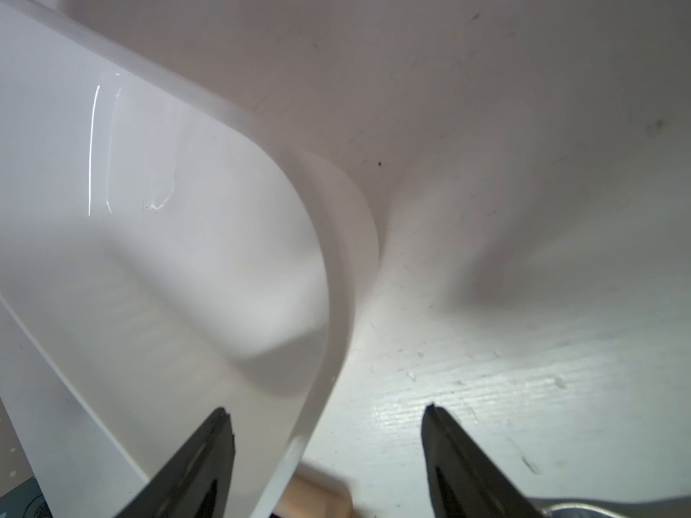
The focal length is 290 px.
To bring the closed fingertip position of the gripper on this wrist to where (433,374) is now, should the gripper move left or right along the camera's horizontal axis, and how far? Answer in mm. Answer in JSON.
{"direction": "right", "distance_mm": 46}

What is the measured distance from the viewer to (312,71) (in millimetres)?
127

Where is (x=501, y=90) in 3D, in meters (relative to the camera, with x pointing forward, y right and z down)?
(0.104, 0.053, -0.055)

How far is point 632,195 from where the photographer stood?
0.10 meters

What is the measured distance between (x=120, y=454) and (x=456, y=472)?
0.36m

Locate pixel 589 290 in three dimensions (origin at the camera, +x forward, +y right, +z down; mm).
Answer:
(107, 84, 10)

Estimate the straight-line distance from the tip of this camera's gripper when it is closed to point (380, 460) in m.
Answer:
0.08

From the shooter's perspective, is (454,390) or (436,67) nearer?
(436,67)

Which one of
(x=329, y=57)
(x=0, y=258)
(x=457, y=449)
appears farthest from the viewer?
(x=0, y=258)

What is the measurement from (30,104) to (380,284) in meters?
0.23

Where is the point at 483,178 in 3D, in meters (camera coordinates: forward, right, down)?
(0.112, 0.051, -0.028)

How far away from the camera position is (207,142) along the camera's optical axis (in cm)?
15.2

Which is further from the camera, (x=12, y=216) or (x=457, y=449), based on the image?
(x=12, y=216)

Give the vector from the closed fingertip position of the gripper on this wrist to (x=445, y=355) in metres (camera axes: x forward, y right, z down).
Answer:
(0.037, 0.050, -0.010)

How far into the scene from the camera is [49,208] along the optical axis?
183 mm

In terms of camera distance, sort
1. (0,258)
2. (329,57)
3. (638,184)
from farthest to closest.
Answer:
(0,258) > (329,57) > (638,184)

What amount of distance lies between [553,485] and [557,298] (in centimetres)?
7.4

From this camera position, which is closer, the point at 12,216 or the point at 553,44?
the point at 553,44

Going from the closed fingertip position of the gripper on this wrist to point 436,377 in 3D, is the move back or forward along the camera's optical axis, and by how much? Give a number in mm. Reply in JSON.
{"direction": "forward", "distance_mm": 40}

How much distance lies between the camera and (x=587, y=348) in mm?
111

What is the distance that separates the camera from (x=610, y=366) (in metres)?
0.11

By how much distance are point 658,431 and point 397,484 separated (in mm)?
109

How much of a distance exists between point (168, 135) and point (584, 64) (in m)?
0.19

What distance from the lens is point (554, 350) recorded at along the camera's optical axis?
11.6 centimetres

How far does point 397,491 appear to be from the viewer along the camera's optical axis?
15.7cm

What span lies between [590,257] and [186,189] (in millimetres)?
191

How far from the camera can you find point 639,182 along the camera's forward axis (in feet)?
0.32
